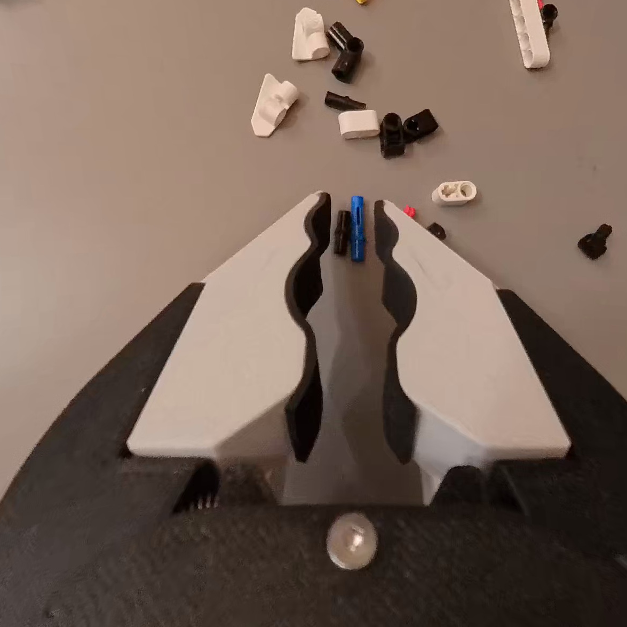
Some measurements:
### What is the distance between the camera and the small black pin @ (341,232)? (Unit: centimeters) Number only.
15.3

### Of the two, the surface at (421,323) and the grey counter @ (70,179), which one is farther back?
grey counter @ (70,179)

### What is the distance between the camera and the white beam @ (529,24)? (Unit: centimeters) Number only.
15.5

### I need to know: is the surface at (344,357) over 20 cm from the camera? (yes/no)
no

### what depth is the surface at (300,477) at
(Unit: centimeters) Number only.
15.6

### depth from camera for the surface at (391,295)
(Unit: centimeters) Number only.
10.8

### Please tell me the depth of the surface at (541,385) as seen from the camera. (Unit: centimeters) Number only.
7.2

